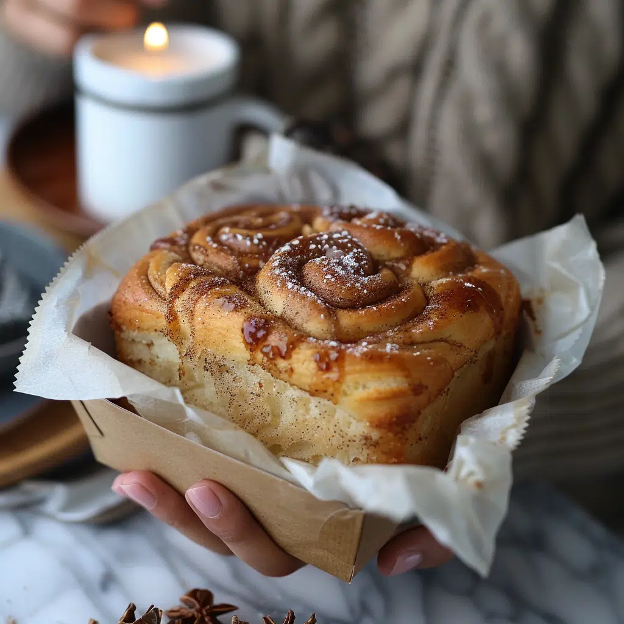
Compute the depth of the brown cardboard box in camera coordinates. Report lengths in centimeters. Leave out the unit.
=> 34.2
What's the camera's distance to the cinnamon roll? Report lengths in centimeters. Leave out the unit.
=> 34.6
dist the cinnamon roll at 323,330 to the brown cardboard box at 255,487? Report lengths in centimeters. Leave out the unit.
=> 5.7
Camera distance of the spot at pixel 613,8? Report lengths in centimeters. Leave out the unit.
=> 51.0
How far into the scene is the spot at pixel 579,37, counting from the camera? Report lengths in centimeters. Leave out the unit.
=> 52.3
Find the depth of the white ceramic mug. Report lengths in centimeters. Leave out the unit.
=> 52.7
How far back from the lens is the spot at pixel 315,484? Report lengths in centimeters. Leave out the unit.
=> 32.8
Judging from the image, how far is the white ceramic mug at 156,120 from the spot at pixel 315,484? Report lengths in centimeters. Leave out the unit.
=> 26.4
